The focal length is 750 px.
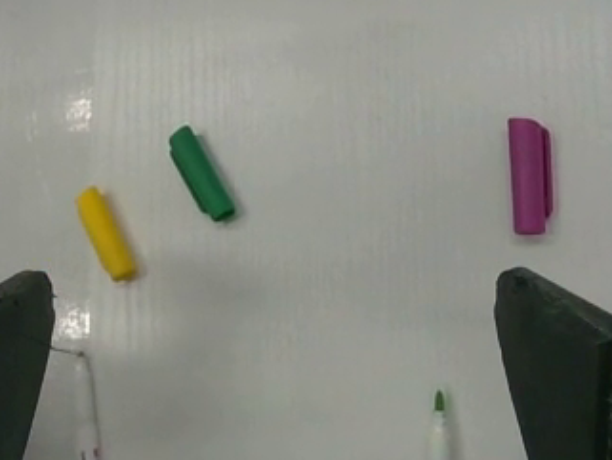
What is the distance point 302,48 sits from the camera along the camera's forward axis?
1.016 feet

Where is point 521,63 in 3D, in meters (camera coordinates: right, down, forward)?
(0.081, -0.062, 0.282)

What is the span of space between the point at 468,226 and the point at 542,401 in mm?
160

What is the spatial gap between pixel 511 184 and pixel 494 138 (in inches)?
0.79

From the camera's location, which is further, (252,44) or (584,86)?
(252,44)

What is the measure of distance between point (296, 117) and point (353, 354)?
3.84 inches

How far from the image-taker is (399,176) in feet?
0.96

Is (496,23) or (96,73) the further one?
(96,73)

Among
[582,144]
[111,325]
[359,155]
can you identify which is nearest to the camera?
[582,144]

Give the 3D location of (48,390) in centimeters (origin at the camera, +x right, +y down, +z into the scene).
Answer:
(-11.3, 7.0, 32.5)

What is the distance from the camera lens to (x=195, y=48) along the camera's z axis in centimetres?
32.4

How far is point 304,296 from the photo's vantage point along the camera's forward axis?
0.974 feet

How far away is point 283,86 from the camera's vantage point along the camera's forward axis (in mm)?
310

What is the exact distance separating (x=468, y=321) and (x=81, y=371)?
16.3 centimetres

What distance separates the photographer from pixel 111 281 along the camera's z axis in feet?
1.06

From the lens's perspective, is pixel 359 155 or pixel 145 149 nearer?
pixel 359 155

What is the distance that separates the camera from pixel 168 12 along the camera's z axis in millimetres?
331

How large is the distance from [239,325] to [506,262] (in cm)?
10.7

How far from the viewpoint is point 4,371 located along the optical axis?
122mm

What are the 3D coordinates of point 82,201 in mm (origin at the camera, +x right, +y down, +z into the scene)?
(-97, -13, 322)

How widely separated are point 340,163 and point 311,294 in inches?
2.10

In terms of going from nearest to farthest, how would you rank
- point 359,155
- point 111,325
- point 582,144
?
1. point 582,144
2. point 359,155
3. point 111,325

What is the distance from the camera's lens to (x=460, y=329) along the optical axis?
278mm
